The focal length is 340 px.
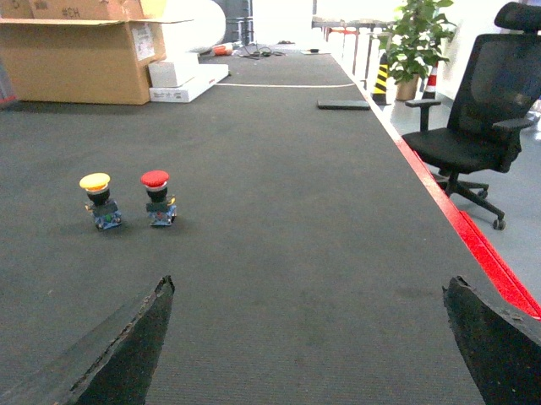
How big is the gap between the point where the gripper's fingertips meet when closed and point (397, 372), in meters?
0.27

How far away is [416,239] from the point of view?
498mm

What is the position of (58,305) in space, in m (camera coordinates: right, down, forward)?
(-0.242, 0.109, 0.376)

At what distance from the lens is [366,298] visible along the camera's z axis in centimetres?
39.2

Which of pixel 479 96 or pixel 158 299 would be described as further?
pixel 479 96

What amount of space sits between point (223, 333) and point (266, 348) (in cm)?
4.7

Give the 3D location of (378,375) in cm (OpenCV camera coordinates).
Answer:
(9.3, 15.3, 31.1)

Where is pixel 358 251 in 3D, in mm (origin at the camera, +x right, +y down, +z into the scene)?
(112, 60, 468)

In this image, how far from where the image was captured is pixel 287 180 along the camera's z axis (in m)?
0.66

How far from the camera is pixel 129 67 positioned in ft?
3.51

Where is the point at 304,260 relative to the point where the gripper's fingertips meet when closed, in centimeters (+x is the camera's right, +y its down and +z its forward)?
(2.8, 4.6, 34.9)

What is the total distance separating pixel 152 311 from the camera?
8.5cm

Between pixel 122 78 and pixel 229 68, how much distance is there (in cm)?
78.8

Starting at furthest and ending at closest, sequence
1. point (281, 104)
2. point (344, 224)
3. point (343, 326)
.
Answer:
point (281, 104) > point (344, 224) > point (343, 326)

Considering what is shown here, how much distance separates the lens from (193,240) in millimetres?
484

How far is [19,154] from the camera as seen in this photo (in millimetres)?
773

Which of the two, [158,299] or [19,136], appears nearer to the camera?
[158,299]

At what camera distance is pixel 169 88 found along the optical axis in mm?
1149

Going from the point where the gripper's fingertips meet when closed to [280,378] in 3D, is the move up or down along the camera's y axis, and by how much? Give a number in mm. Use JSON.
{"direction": "down", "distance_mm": 132}

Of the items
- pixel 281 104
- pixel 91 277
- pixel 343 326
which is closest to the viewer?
pixel 343 326

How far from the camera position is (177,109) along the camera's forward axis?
108.8 centimetres

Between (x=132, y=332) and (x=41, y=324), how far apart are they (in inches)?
14.30

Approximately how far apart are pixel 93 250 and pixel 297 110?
795 millimetres

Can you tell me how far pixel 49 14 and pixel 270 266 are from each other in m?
1.14

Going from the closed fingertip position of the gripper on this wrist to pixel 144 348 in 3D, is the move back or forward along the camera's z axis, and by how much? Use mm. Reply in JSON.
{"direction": "back", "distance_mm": 19}

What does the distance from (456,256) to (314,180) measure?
11.45 inches

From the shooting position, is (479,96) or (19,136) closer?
(19,136)
